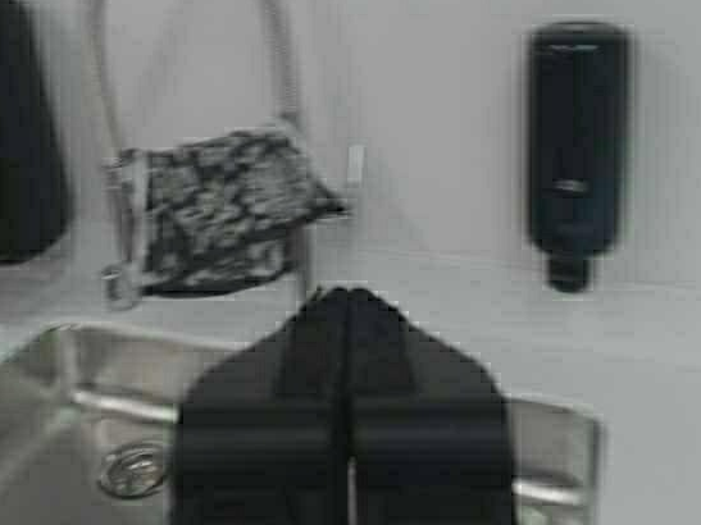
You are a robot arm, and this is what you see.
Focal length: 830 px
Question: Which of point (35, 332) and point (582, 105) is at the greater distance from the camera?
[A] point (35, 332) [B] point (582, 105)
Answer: [A]

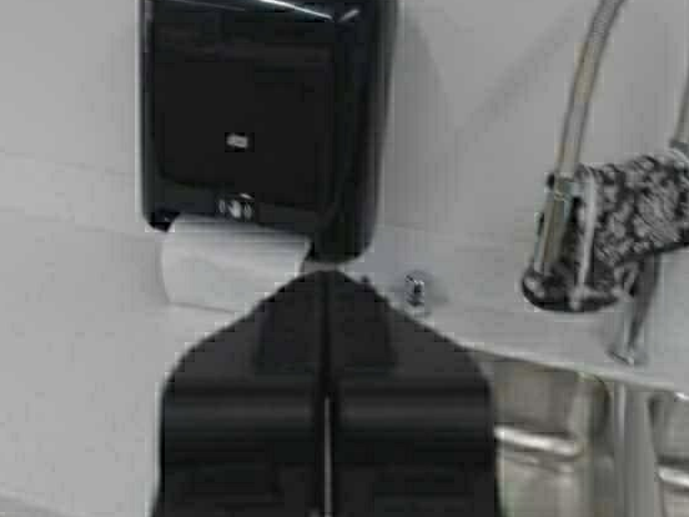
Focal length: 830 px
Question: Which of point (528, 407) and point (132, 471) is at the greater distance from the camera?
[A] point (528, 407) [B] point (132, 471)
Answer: [A]

